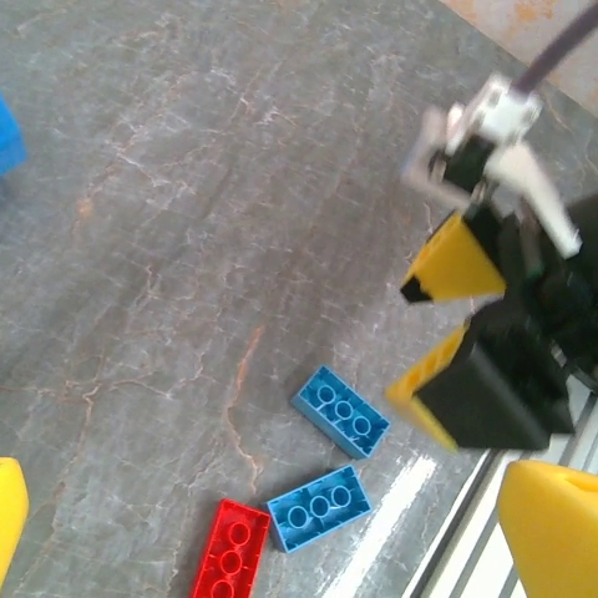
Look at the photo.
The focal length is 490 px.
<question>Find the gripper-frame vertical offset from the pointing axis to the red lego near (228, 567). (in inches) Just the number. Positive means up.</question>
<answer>-7.7</answer>
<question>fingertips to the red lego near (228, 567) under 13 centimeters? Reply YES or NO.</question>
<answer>NO</answer>
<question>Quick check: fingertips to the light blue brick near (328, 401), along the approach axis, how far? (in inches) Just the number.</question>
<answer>8.3</answer>
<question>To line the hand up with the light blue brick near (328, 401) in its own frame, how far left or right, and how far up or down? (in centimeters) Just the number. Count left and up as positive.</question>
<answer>-4.8, -14.3</answer>
